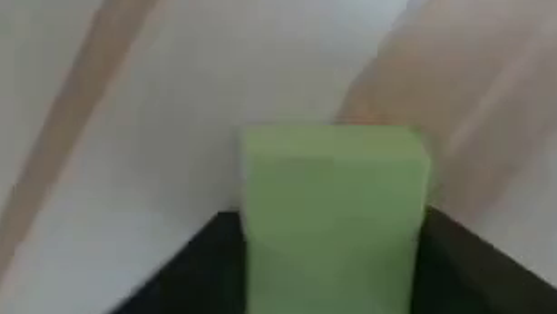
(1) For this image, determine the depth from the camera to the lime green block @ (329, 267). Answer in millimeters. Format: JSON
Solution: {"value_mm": 89}
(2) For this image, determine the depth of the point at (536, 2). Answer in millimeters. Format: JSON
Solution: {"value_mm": 87}
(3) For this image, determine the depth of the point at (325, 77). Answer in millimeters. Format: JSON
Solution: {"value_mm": 88}
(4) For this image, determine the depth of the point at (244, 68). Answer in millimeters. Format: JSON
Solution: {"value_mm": 86}
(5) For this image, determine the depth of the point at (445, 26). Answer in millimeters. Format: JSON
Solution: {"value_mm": 87}
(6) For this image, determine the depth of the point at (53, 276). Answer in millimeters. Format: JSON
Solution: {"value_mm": 91}
